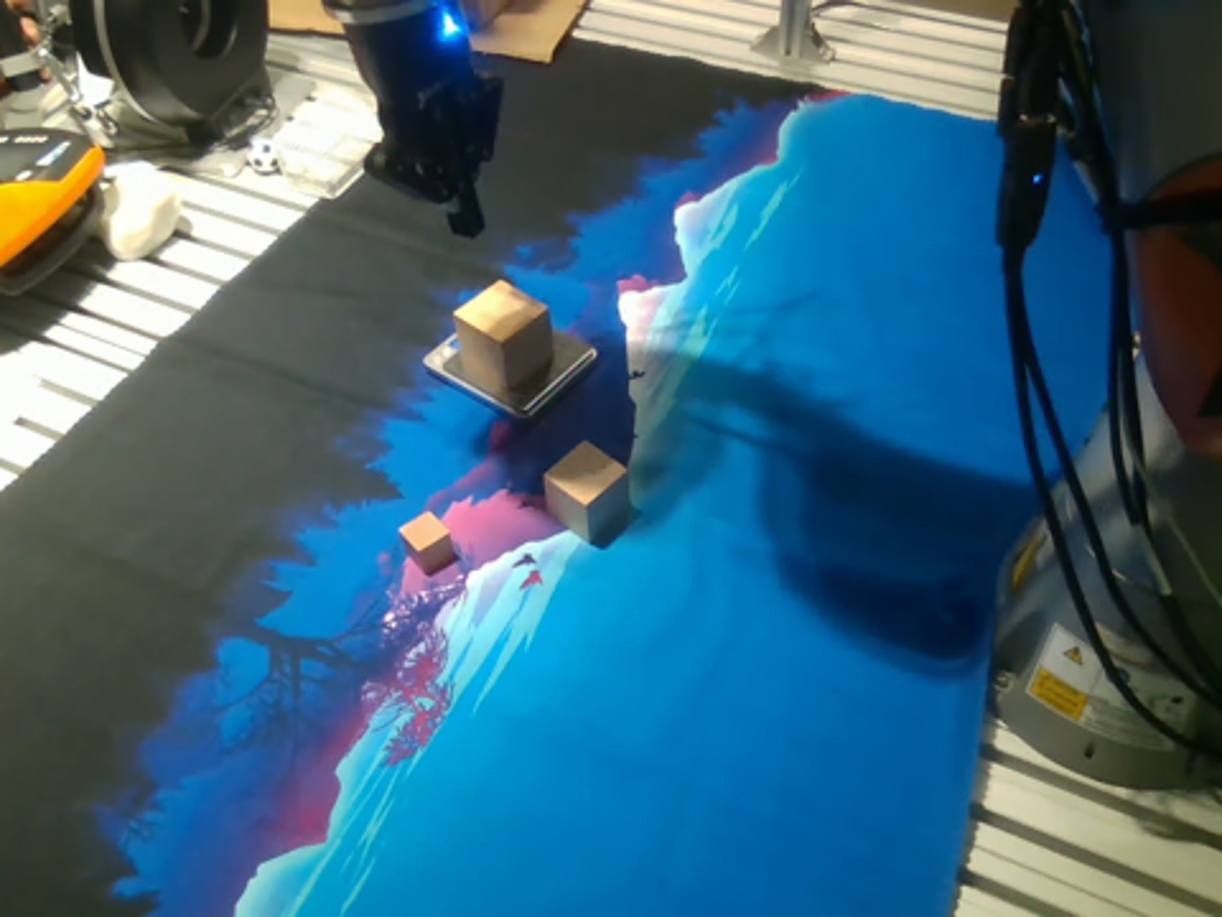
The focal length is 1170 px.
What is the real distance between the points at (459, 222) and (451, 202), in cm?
1.8
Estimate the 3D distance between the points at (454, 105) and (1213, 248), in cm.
48.2
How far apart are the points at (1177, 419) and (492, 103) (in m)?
0.498
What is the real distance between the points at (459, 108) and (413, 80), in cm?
5.4
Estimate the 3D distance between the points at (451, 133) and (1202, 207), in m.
0.480
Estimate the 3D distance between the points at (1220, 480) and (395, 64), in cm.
51.6
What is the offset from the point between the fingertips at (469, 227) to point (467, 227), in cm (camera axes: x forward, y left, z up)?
-1.5, 0.0, -0.3
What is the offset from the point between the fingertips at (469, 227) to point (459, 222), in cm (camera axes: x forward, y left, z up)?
-2.1, 0.5, -0.1
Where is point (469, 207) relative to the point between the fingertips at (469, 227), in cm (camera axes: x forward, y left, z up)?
-2.2, -0.3, 1.0
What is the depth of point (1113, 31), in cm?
48.8
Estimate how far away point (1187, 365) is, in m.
0.509
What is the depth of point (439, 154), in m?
0.779
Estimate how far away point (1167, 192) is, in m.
0.492
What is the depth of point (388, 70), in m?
0.723
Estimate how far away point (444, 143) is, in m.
0.774
